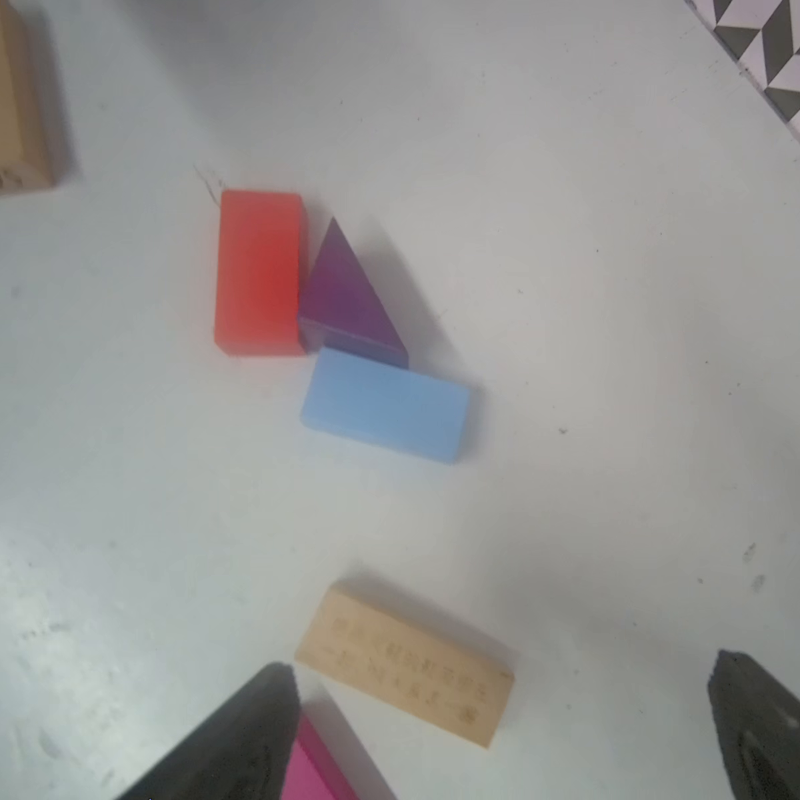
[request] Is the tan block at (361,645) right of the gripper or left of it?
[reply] Going by the photo, left.
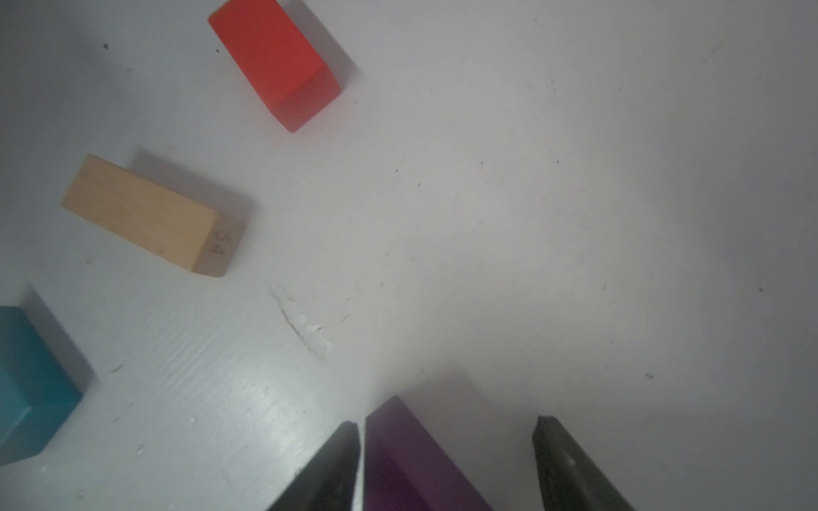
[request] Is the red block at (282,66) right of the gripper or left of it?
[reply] Going by the photo, left.
